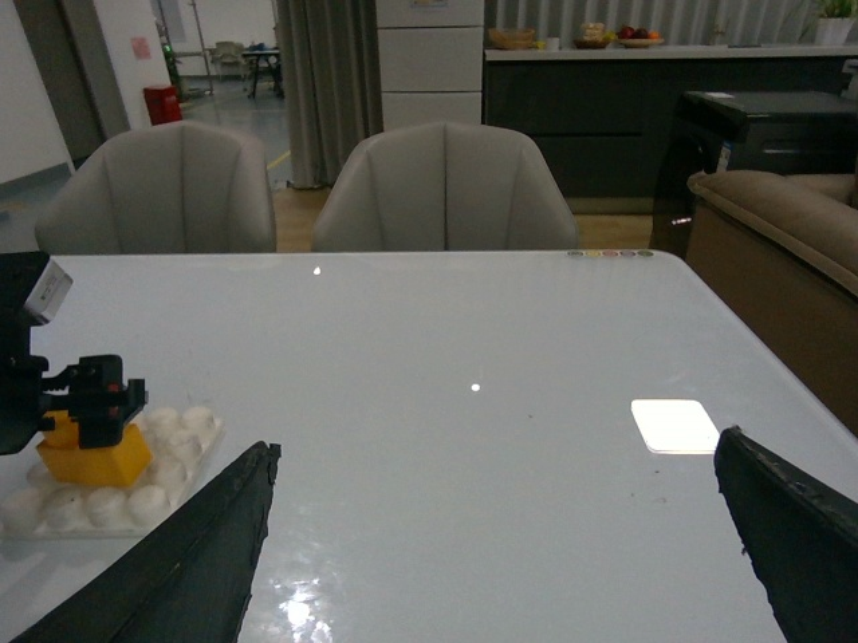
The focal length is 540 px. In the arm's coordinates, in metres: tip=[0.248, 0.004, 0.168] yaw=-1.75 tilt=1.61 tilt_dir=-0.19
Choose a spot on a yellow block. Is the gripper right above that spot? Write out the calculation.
Yellow block: at (117, 465)
Going straight down, the gripper lands: below the picture
Error right in the picture ~ -0.245 m
Error up in the picture ~ 0.221 m
Picture right, in the arm's axes = (cos(yaw), sin(yaw)) = (cos(-1.75), sin(-1.75)) = (-0.178, -0.984)
Picture up, in the arm's axes = (-sin(yaw), cos(yaw)) = (0.984, -0.178)
Move = error right * picture right + error up * picture up = -0.245 * (-0.178, -0.984) + 0.221 * (0.984, -0.178) = (0.261, 0.202) m
Target = tip + move = (0.248, 0.004) + (0.261, 0.202) = (0.509, 0.206) m
Length of the move = sqrt(0.261**2 + 0.202**2) = 0.330 m
Lined up (within 0.02 m)? 0.330 >= 0.02, so no
